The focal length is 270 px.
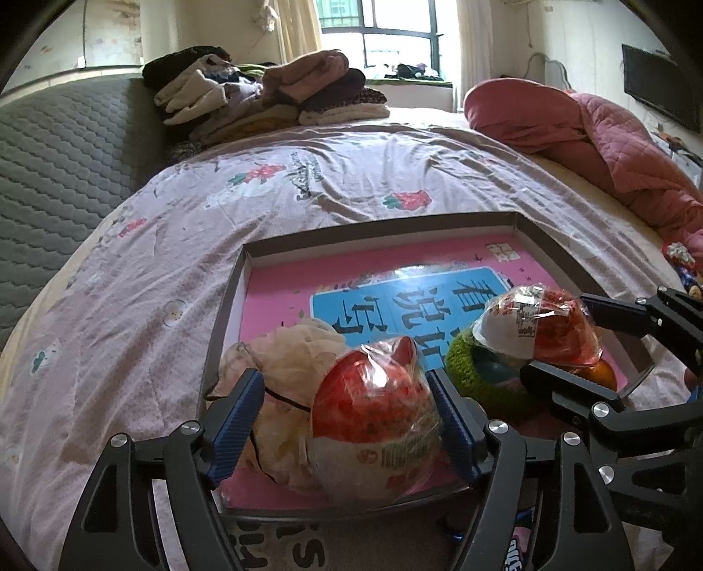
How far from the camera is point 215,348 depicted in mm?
161

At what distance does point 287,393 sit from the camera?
0.381 feet

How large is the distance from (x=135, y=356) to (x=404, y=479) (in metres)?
0.23

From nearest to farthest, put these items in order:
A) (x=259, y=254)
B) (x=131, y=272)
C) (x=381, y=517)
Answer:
(x=381, y=517)
(x=259, y=254)
(x=131, y=272)

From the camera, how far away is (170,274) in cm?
26.2

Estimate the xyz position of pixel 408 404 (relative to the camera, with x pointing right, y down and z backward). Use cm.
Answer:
(2.1, 3.6, -8.7)

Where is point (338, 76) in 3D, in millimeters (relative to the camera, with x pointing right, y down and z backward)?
(-35, -896, -804)

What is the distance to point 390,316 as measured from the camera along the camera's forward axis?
199mm

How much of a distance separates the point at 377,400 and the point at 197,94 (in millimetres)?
1275

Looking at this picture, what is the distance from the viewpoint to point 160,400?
15.6cm

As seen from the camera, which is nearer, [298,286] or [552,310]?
[552,310]

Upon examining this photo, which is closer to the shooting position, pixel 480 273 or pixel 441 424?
pixel 441 424

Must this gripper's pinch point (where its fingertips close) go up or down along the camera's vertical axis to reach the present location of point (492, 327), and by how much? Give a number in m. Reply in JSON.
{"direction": "up", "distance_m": 0.021}

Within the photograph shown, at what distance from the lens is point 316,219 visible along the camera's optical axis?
1.047 ft

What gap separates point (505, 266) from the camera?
0.23m

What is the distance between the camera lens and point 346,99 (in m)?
0.89

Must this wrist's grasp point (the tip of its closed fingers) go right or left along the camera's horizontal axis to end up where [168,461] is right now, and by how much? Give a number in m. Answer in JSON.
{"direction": "left", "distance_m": 0.049}

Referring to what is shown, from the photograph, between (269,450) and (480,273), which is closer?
(269,450)

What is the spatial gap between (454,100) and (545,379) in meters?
3.12

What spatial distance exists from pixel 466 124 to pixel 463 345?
1.00 m

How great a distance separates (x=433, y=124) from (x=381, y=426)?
3.003 feet

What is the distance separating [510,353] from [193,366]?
0.21 metres

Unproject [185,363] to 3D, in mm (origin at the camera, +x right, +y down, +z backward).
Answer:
(-126, 48, -181)

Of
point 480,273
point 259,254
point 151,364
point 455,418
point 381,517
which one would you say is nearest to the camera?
point 455,418

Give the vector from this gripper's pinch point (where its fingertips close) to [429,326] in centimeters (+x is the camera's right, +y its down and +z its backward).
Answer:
(5.9, -1.7, -5.7)

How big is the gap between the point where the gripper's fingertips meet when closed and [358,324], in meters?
0.07

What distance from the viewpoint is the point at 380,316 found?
0.20 metres
